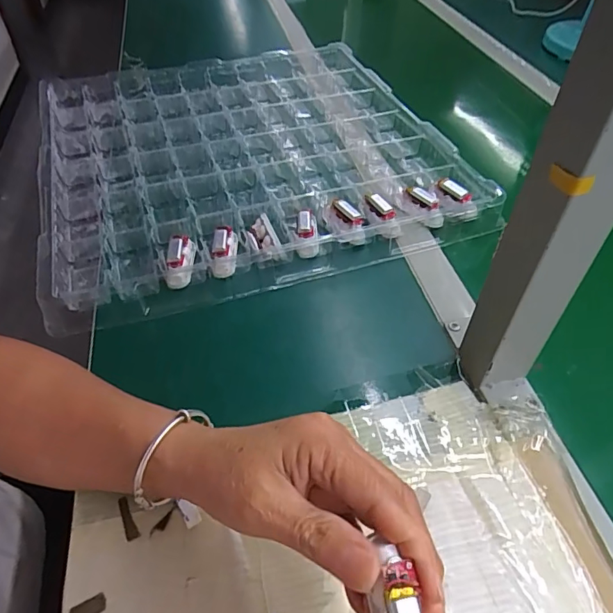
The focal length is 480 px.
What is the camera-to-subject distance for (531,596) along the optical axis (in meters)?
0.283

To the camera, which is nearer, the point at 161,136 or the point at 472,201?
the point at 472,201

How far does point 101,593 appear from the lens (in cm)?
28.1

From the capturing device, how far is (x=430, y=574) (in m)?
0.199

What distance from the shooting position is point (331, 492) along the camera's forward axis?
225 mm

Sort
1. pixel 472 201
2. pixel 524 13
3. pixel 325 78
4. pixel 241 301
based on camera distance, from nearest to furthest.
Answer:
1. pixel 241 301
2. pixel 472 201
3. pixel 325 78
4. pixel 524 13

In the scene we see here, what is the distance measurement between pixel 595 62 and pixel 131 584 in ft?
1.231

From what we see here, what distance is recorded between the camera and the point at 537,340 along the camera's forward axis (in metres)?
0.347

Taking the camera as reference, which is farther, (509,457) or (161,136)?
(161,136)

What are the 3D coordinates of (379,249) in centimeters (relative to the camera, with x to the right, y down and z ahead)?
(7.5, -5.9, 49.6)

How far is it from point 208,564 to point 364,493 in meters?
0.138

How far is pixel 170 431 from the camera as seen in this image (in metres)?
0.273

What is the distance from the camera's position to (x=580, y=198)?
0.847 feet

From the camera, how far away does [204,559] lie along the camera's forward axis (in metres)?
0.295

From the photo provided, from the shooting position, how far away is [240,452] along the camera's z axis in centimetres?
23.8

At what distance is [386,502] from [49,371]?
0.792ft

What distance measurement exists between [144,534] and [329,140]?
20.10 inches

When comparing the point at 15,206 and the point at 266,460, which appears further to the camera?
the point at 15,206

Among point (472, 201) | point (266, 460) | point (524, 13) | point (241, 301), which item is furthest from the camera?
point (524, 13)

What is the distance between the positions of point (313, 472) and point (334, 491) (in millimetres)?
13

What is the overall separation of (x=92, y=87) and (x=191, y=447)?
640 mm

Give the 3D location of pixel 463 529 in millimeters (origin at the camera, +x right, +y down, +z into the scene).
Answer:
(101, 142, 308)

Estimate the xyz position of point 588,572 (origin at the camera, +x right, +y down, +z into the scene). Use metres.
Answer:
(0.171, 0.161, 0.292)
